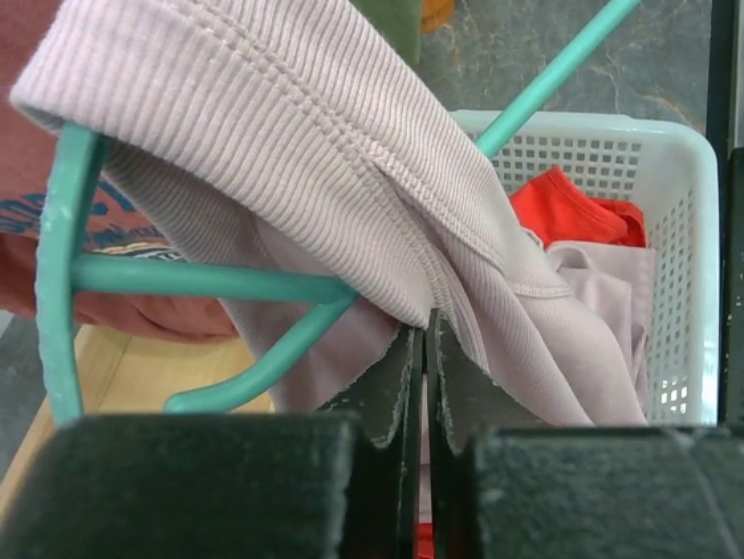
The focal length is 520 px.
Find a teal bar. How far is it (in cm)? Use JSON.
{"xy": [104, 274], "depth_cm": 9.1}
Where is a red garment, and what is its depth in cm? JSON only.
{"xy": [552, 207], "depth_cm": 42.9}
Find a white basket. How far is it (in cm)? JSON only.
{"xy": [650, 163], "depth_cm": 40.9}
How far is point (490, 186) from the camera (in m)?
0.14
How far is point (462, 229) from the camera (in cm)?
12.7
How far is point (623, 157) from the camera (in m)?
0.41
